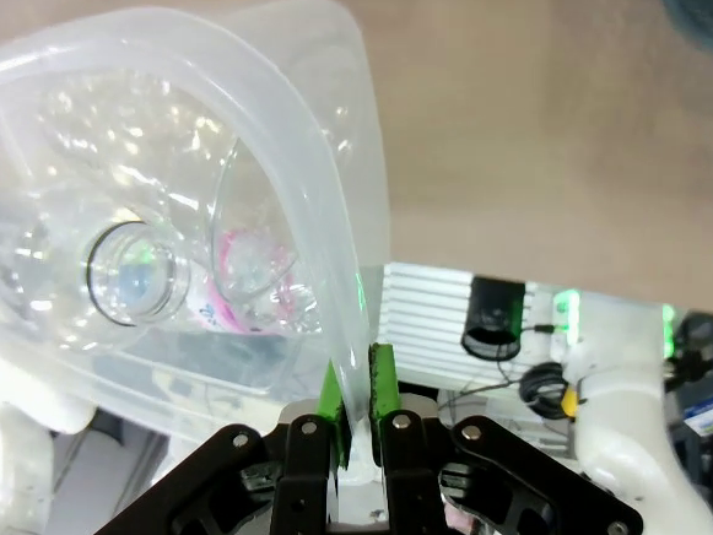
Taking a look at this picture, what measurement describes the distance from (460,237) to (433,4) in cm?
19.7

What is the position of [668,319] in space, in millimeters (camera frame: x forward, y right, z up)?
(490, 416, -68)

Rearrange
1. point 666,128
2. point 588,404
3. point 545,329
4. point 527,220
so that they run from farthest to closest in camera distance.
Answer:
point 545,329 > point 588,404 > point 527,220 > point 666,128

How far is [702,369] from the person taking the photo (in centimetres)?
123.3

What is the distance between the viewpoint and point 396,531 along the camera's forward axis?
0.074m

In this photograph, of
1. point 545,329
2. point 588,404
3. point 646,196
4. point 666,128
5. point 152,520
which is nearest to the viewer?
point 152,520

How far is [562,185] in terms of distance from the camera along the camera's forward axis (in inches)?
12.16

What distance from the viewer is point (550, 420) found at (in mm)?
794

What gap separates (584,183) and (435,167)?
11.7 centimetres

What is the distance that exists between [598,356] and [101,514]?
335.0cm

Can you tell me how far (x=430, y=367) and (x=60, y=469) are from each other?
3353 millimetres

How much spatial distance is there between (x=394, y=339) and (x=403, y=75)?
553 millimetres

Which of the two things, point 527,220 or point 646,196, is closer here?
point 646,196

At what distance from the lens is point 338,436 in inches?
4.66

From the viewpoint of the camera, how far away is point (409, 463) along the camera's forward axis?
95mm

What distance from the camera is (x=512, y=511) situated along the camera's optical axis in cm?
9.1

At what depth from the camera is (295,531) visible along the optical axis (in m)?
0.076

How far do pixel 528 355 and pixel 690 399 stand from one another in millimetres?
1081

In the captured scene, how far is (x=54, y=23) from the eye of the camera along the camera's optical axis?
312 mm

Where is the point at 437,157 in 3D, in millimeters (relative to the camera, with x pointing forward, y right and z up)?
(328, 61, 83)

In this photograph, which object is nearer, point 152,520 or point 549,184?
point 152,520

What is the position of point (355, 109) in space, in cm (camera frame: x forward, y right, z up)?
(30.3, -0.1, 11.2)

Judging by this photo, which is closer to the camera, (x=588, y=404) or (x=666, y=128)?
(x=666, y=128)
